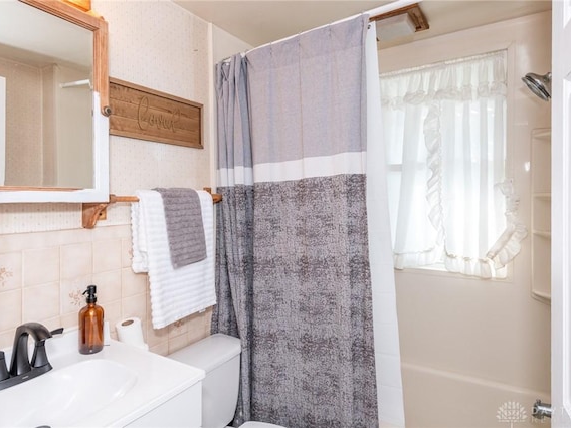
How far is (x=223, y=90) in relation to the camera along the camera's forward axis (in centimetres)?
178

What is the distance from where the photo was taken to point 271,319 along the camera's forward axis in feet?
5.35

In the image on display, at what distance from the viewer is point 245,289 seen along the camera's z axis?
1714 millimetres

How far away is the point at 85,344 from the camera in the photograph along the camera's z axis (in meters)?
1.21

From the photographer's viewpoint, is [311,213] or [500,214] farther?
[500,214]

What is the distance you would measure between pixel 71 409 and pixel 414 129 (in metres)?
2.12

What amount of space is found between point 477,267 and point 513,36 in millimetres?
1280

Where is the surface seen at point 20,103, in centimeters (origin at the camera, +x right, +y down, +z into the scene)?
(-79, -33, 106)

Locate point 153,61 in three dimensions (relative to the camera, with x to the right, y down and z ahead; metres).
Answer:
(-0.58, -0.67, 1.56)

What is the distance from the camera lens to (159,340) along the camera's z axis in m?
1.56

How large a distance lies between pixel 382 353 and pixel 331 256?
438mm

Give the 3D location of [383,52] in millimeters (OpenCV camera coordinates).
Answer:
(639, -1052, 2309)

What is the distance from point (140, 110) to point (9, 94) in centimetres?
50

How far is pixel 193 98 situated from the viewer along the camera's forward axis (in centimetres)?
176

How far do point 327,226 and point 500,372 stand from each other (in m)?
1.42

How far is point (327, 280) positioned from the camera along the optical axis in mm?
1486

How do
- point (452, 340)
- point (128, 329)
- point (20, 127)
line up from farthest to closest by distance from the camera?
point (452, 340) > point (128, 329) > point (20, 127)

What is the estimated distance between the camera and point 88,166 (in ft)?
4.05

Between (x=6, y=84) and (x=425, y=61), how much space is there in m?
2.09

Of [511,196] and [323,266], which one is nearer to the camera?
[323,266]

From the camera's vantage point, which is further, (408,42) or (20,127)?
(408,42)

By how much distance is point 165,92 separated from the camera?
1607mm

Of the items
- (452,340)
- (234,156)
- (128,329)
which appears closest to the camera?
(128,329)
